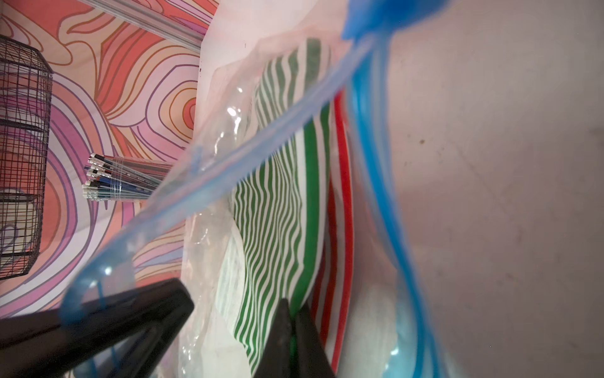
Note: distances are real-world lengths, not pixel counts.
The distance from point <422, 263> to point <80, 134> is 68.8 centimeters.
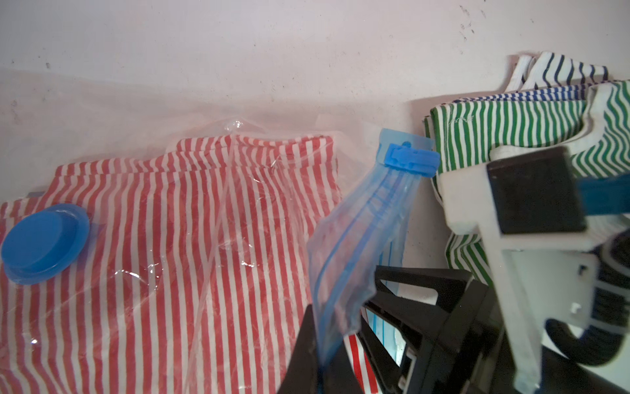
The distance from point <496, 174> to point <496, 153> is 17.5 centimeters.
